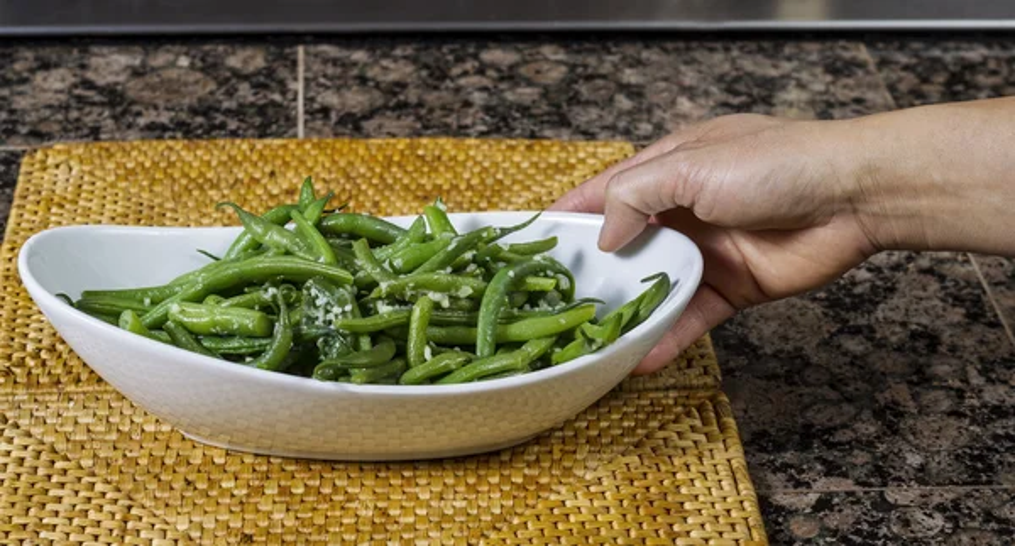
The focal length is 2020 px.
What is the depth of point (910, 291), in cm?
114.5
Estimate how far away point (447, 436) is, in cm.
87.4
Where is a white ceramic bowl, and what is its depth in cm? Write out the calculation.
Position in the image: (344, 406)
Opposite edges: (49, 320), (643, 355)
Span in the image = sqrt((643 - 49)^2 + (355 - 320)^2) = 595 px
Physical span: about 25.6 cm
Distance from the camera = focal length * physical span / span in the image = 2020 * 25.6 / 595 = 86.9 cm
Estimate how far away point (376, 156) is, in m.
1.12
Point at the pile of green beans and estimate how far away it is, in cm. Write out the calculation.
Position in the image: (374, 300)
Opposite edges: (70, 300), (653, 310)
Span in the image = sqrt((653 - 70)^2 + (310 - 300)^2) = 583 px
Physical span: about 25.8 cm
Distance from the camera = focal length * physical span / span in the image = 2020 * 25.8 / 583 = 89.4 cm
